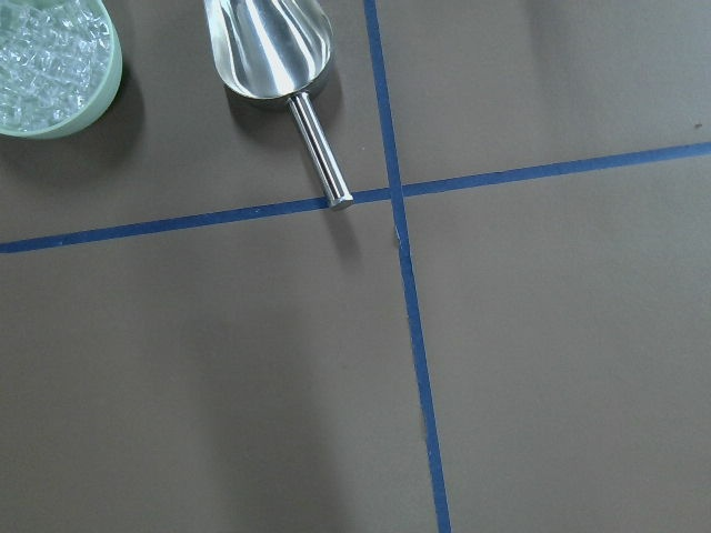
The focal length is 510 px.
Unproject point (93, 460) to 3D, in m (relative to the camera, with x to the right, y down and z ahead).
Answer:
(-0.216, 0.160, 0.420)

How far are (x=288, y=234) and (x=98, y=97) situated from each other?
0.579 feet

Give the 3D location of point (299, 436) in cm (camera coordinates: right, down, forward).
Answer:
(-4.7, 14.0, 41.7)

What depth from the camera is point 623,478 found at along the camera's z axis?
0.408 m

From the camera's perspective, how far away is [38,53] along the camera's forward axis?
40.7cm

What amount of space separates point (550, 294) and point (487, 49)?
214mm

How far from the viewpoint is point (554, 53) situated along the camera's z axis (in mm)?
434

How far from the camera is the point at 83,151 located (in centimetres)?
43.9

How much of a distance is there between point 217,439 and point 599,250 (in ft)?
1.144

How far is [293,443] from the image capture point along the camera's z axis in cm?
41.7

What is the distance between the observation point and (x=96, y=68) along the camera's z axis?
404 millimetres

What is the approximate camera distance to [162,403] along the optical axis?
422 millimetres

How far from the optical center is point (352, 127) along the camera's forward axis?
17.10 inches

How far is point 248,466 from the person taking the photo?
41.7 centimetres

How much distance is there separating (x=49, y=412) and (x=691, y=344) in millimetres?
528

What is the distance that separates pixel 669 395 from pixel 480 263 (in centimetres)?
18.4

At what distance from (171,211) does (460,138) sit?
0.251 m

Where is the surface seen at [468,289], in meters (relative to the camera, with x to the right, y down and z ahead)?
(0.091, 0.020, 0.422)
